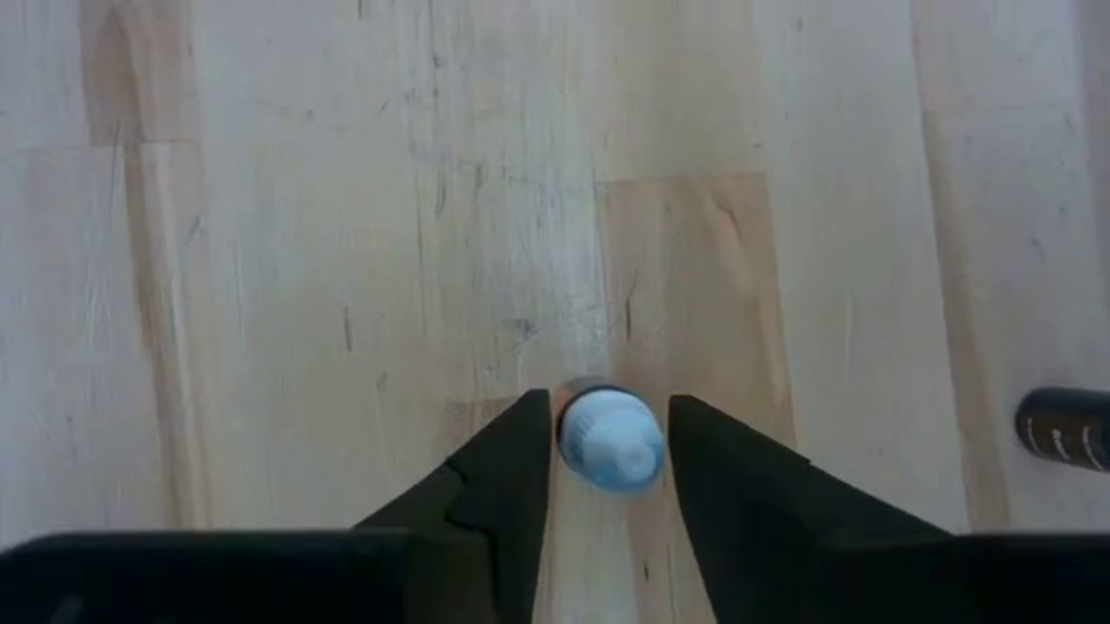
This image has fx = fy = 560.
The small white-capped bottle is roughly 19 mm across.
